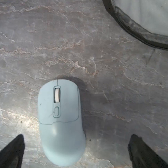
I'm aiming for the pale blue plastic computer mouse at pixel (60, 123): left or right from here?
Left.
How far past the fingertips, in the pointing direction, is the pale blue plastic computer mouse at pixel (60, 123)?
39 millimeters.
